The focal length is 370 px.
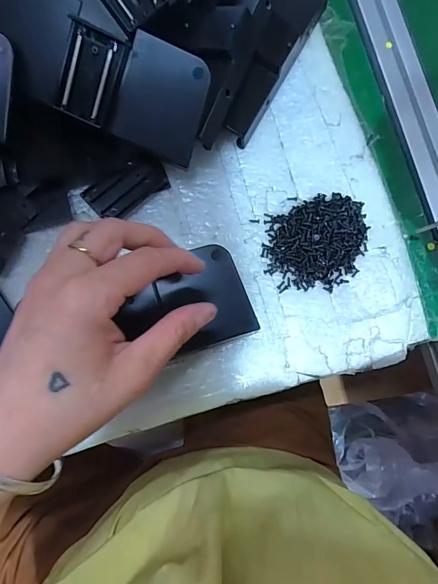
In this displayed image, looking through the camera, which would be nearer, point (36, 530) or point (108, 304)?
point (108, 304)

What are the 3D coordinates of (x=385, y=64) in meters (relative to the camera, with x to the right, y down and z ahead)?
(0.158, -0.216, 0.350)

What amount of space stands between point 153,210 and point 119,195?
0.029 m

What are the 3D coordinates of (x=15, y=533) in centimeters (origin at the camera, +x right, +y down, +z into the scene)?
(-21.9, 26.0, 39.7)

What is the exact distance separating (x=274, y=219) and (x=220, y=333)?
10.6 cm

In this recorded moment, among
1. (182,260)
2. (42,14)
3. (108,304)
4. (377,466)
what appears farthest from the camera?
(377,466)

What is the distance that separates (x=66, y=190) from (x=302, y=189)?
19.2cm

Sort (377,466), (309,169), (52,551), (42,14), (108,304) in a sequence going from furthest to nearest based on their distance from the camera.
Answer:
(377,466), (52,551), (309,169), (42,14), (108,304)

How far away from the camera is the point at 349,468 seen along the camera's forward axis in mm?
788

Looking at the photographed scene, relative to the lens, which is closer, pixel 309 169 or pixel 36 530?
pixel 309 169

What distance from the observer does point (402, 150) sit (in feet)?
1.112

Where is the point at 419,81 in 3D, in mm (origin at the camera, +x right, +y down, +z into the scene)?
(190, -200, 350)

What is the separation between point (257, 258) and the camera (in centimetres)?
30.1

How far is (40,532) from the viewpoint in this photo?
1.273 feet

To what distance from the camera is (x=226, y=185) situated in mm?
310

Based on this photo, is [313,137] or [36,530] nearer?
[313,137]

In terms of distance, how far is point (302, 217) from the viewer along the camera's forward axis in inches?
11.85

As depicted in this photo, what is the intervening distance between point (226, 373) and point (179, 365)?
3.7 centimetres

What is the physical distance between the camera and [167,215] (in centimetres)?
30.2

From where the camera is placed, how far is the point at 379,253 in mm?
309

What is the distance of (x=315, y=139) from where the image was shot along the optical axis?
0.323 meters

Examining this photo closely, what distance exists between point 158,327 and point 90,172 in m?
0.159

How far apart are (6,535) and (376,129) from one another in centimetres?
55.7
